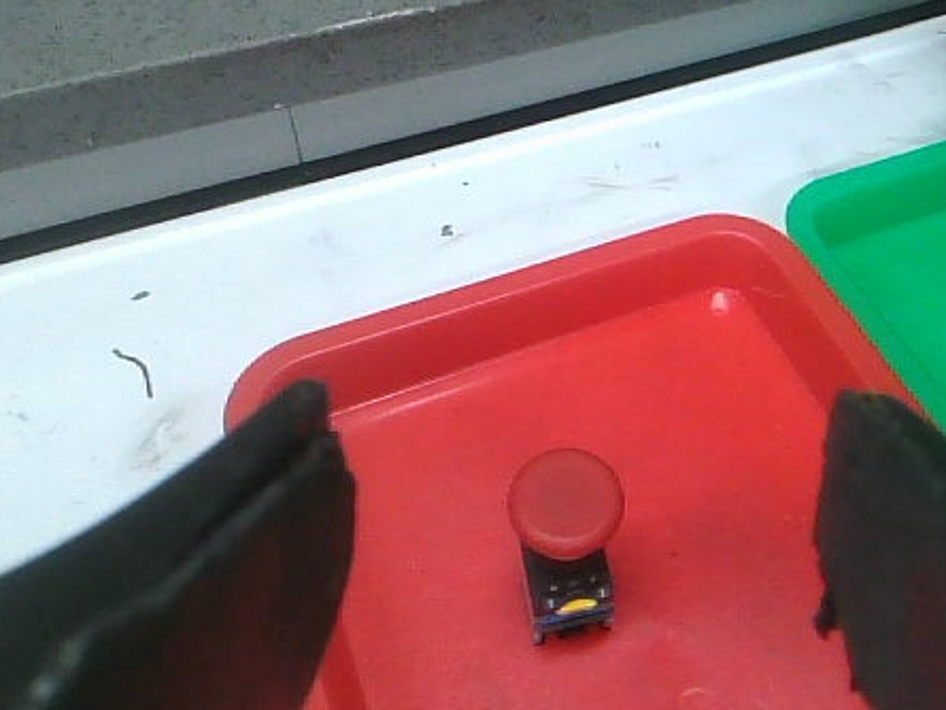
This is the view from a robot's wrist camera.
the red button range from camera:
13 inches
